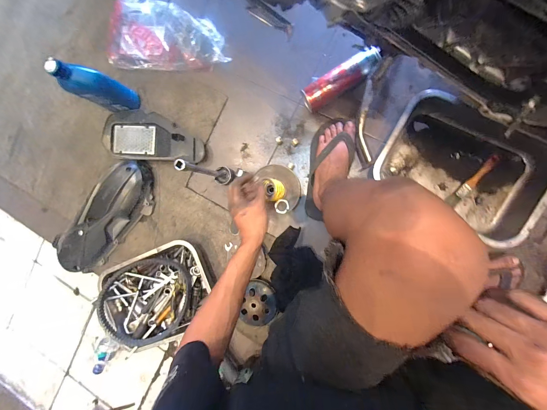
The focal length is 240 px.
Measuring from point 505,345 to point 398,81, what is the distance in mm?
657

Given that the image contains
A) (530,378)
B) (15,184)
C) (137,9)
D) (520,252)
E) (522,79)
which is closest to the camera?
(530,378)

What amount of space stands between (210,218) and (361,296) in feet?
2.05

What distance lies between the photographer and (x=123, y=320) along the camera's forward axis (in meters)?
0.76

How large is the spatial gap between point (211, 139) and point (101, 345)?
0.78 meters

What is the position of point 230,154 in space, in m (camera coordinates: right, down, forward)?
(-0.134, -0.157, 0.739)

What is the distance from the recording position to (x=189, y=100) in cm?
76.7

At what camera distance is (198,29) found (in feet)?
2.37

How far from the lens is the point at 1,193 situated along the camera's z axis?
87.8 centimetres

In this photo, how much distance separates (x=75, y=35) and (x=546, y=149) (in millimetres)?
1564

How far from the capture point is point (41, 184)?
85.7 centimetres

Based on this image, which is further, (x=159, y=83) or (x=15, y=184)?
(x=15, y=184)

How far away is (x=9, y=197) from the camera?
85.5 cm

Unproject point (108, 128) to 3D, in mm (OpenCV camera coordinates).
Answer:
(-540, -252, 777)

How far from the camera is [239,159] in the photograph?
734 millimetres

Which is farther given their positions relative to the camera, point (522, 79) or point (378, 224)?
point (522, 79)

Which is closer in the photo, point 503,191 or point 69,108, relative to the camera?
point 503,191

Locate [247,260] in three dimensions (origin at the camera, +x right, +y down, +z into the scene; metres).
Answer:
(-0.047, 0.102, 0.440)

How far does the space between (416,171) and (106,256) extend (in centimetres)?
99.0

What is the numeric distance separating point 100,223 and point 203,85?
1.818 ft

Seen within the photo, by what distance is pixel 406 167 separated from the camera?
2.122 ft

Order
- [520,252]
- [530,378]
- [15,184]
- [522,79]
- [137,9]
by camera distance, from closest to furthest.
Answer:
[530,378] → [522,79] → [520,252] → [137,9] → [15,184]

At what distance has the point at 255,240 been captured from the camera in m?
0.45
